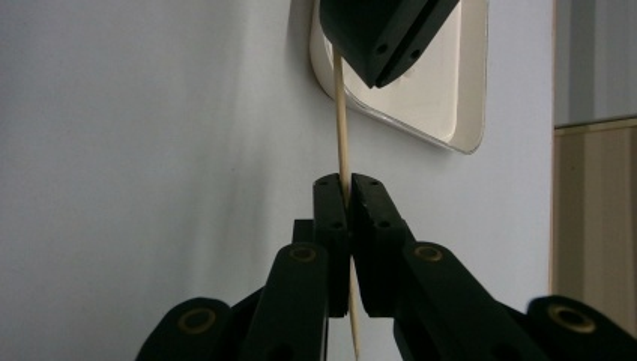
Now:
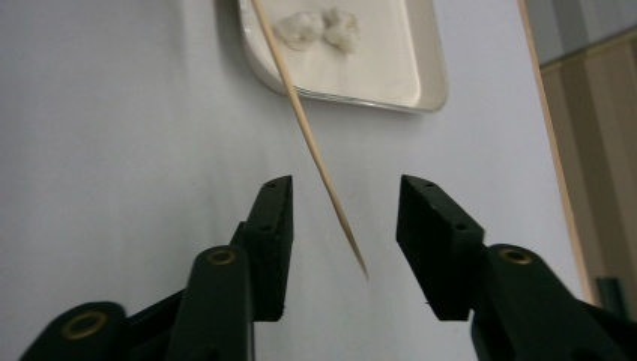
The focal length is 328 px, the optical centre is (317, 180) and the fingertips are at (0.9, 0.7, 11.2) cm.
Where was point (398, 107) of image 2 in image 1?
[435, 140]
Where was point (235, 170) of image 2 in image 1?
[274, 166]
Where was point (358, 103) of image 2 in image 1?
[399, 126]
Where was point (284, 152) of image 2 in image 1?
[321, 159]
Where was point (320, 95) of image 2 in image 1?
[369, 109]
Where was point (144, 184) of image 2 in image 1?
[186, 158]
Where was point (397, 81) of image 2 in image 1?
[437, 114]
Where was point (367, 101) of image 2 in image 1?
[407, 126]
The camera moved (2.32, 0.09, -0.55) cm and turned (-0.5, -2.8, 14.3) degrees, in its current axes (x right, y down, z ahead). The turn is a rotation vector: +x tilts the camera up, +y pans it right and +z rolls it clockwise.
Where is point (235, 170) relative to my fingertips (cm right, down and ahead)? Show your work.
Match in image 1: (274, 166)
Lens distortion: small
With the camera's turn undone = (274, 166) rotated by (0.5, 2.8, -14.3) degrees = (288, 172)
Shift in x = 288 − 235 = 53 px
Pixels from centre = 288 − 317 = -29 px
Depth = (focal length × move right − pixels from centre × move ahead) / shift = (328 × 2.32 − (-29) × (-0.55)) / 53 = (760.96 − 15.95) / 53 = 745.01 / 53 = 14.1 cm
Right of the camera = (x − centre x) × depth / focal length = (235 − 317) × 14.1 / 328 = -3.5 cm
Down from the camera = (y − centre y) × depth / focal length = (170 − 180) × 14.1 / 328 = -0.4 cm
From the fingertips = (right, down, depth) − fingertips = (-3.5, -0.4, 14.1) − (0.9, 0.7, 11.2) = (-4.4, -1.1, 2.9) cm
Between the fingers? no
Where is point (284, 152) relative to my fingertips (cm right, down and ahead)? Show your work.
Match in image 1: (321, 159)
Lens distortion: small
With the camera's turn undone = (321, 159) rotated by (0.5, 2.8, -14.3) degrees = (331, 154)
Shift in x = 331 − 284 = 47 px
Pixels from centre = 331 − 317 = 14 px
Depth = (focal length × move right − pixels from centre × move ahead) / shift = (328 × 2.32 − 14 × (-0.55)) / 47 = (760.96 − (-7.7)) / 47 = 768.66 / 47 = 16.4 cm
Right of the camera = (x − centre x) × depth / focal length = (284 − 317) × 16.4 / 328 = -1.6 cm
Down from the camera = (y − centre y) × depth / focal length = (152 − 180) × 16.4 / 328 = -1.4 cm
From the fingertips = (right, down, depth) − fingertips = (-1.6, -1.4, 16.4) − (0.9, 0.7, 11.2) = (-2.5, -2.1, 5.2) cm
Between the fingers? no
